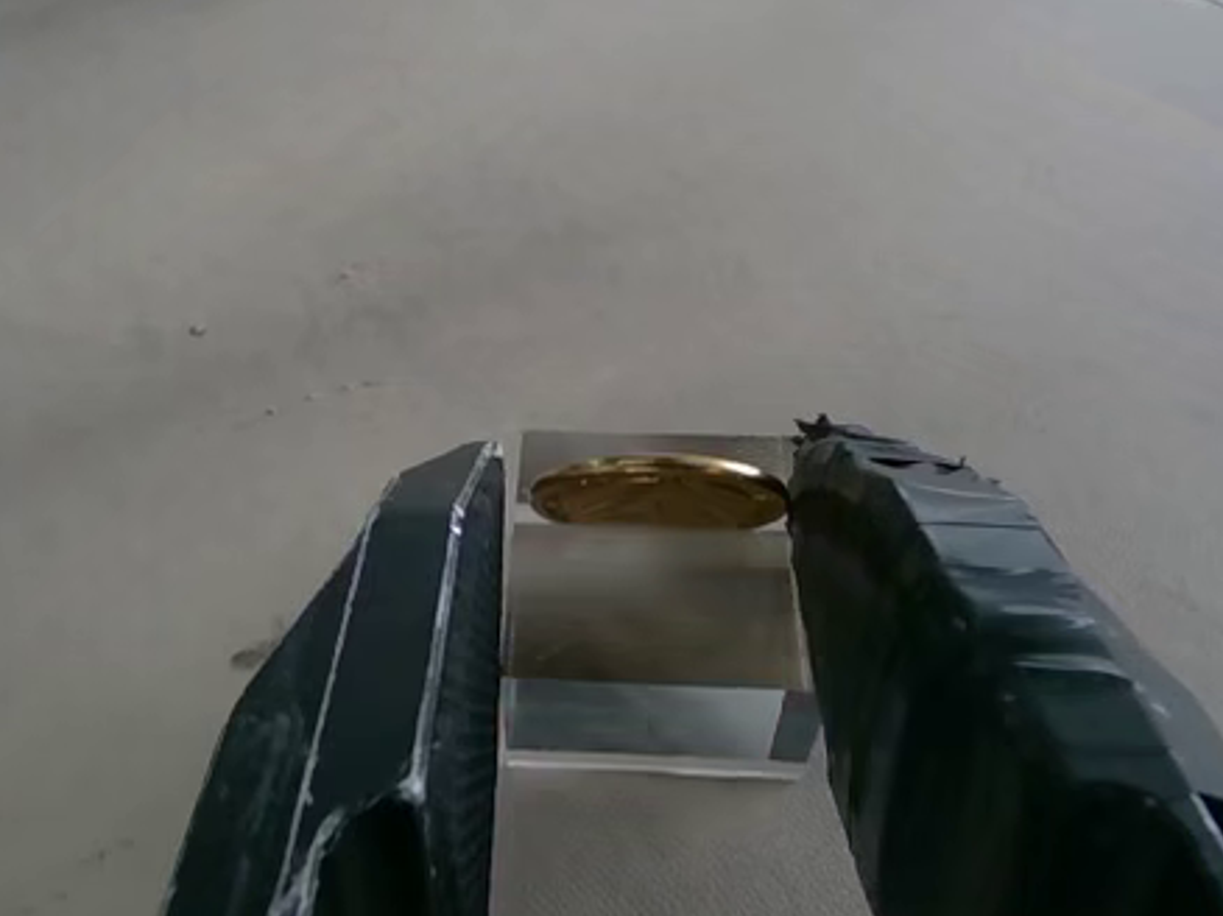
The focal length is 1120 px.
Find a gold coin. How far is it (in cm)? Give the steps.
Location: (654, 487)
Edge pixels: (531, 492), (786, 492)
Size in the image = 786 − 531 = 255 px
True size ≈ 2.3 cm
Distance = focal length × true size ÷ size in the image = 1120 × 2.3 ÷ 255 = 10.1 cm
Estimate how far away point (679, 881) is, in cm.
10.4
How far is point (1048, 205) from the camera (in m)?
0.180
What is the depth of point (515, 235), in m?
0.168
